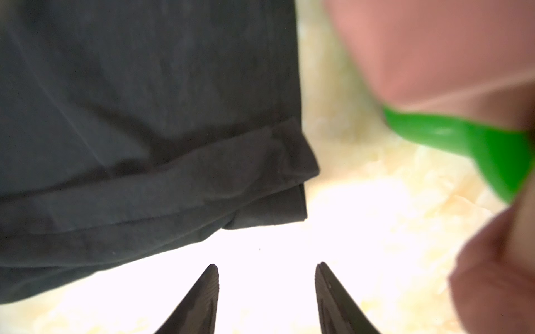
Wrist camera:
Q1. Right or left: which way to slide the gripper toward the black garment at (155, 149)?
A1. Left

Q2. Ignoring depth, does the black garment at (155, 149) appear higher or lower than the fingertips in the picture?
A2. Higher

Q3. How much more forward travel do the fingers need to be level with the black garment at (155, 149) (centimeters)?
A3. About 7 cm

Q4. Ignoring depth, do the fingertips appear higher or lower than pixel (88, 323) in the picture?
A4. Higher

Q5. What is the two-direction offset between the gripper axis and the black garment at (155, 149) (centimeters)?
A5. 8 cm to the left; 4 cm up

